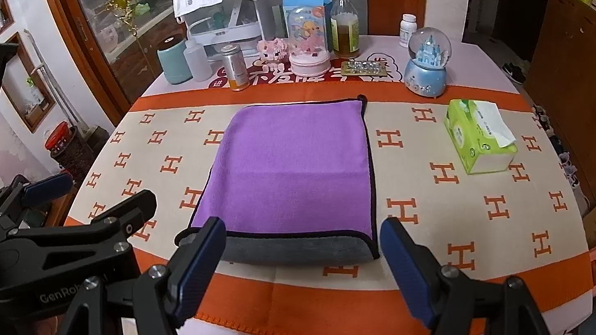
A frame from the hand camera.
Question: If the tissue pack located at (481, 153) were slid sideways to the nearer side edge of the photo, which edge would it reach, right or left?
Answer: Right

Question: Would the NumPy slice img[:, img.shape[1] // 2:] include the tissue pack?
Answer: Yes

